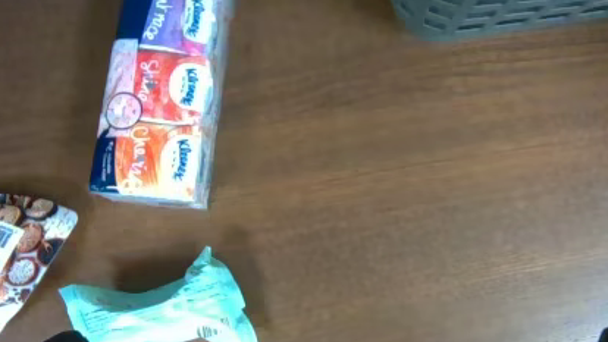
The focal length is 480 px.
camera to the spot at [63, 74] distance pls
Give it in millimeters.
About 418 millimeters
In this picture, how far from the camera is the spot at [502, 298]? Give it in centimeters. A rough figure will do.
About 37 centimeters
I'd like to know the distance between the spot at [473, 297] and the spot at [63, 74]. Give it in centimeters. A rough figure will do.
About 38 centimeters
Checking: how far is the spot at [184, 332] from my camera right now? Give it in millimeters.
About 339 millimeters
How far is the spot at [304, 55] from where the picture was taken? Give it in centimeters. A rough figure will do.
About 42 centimeters
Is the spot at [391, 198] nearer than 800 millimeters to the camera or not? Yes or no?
Yes
